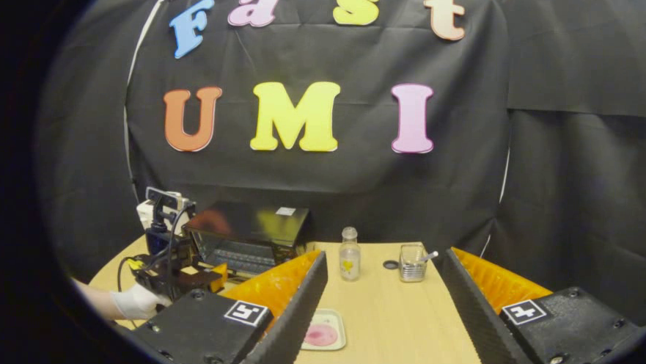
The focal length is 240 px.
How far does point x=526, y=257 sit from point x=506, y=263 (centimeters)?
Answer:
about 14.1 cm
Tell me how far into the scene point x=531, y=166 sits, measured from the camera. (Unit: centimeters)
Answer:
about 61.0 cm
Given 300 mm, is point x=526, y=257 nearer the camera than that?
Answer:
no
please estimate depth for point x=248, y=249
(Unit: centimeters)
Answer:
about 72.6 cm
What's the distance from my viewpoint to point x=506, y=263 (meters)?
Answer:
about 0.724 m
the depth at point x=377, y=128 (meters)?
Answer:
about 0.852 m
